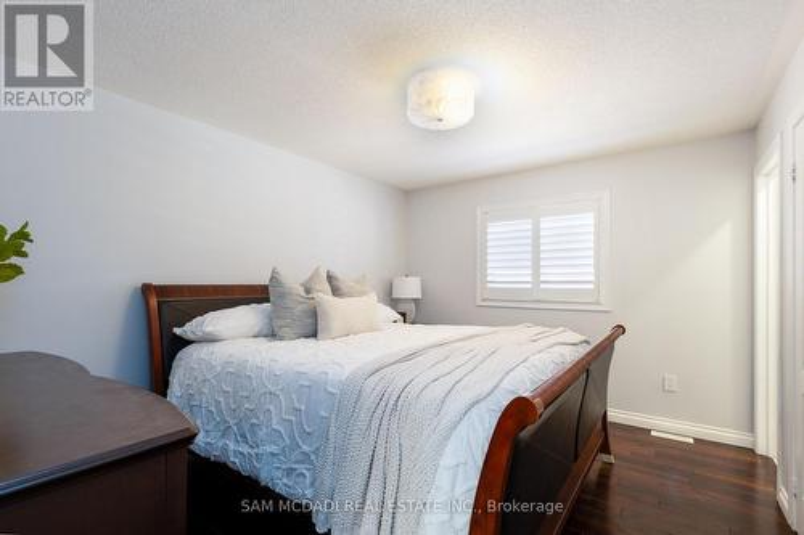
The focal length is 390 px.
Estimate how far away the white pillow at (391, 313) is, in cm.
347.6
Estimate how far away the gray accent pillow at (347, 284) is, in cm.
311.5
